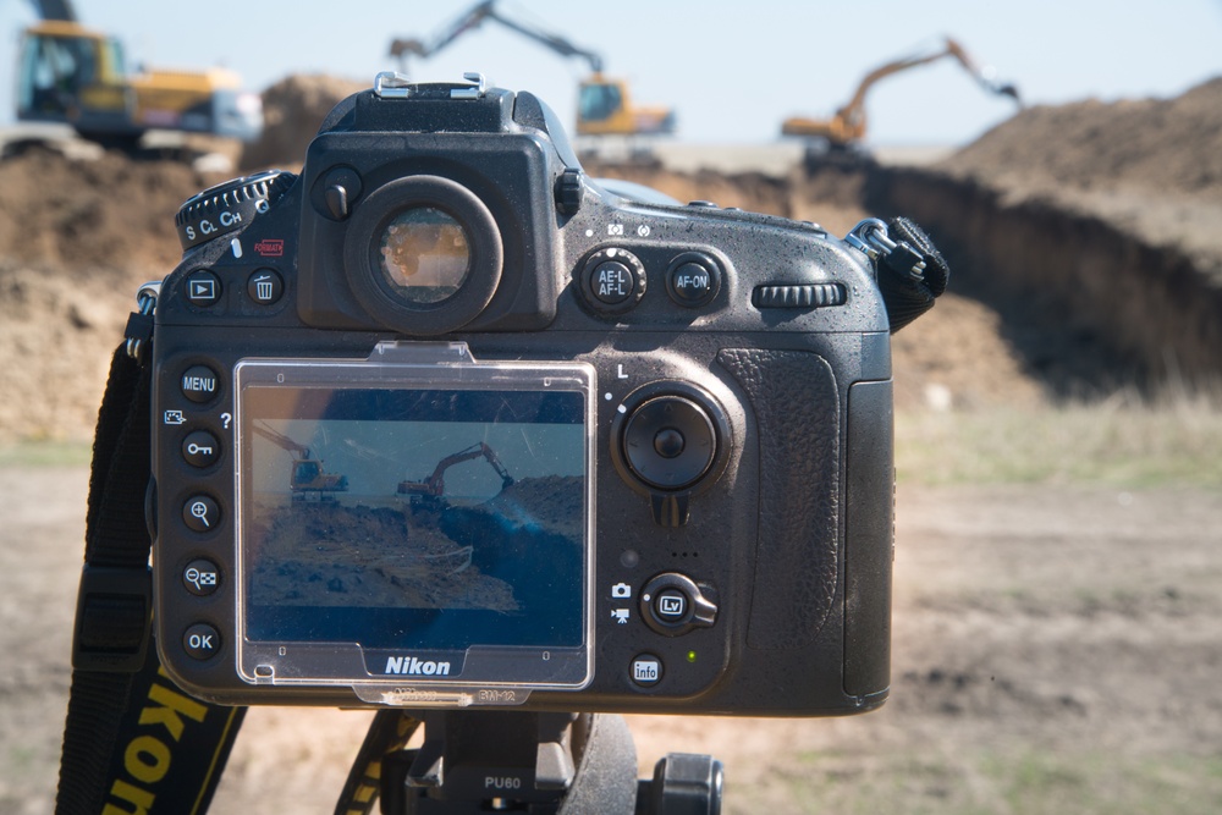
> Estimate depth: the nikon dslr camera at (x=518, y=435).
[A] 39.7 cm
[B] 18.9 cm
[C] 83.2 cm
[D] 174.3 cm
A
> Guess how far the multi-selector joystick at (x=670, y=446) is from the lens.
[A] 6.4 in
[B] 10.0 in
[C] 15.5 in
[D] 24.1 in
C
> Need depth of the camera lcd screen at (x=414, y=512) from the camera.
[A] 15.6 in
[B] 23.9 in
A
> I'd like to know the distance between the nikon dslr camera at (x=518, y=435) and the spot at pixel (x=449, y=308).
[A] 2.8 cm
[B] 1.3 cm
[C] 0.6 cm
A
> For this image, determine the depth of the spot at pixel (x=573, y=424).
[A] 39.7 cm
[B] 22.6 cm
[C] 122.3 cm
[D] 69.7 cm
A
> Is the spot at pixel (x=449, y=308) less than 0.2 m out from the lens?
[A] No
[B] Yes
A
